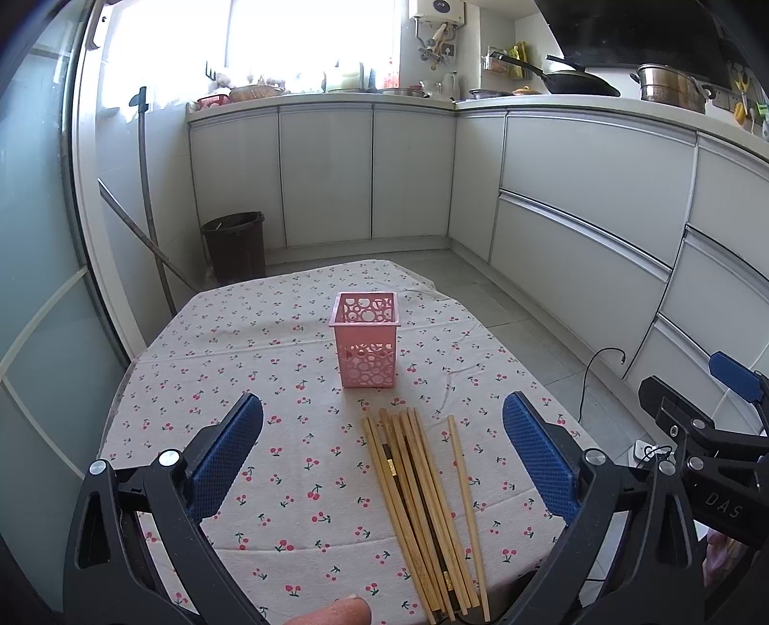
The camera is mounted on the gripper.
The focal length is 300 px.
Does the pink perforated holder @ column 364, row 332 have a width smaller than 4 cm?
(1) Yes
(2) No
(2)

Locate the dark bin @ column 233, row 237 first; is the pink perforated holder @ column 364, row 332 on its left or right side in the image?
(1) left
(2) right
(2)

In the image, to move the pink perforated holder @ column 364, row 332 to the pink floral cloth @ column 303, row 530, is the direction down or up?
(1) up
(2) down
(2)

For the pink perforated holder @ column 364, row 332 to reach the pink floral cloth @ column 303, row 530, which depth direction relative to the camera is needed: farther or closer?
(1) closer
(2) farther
(1)

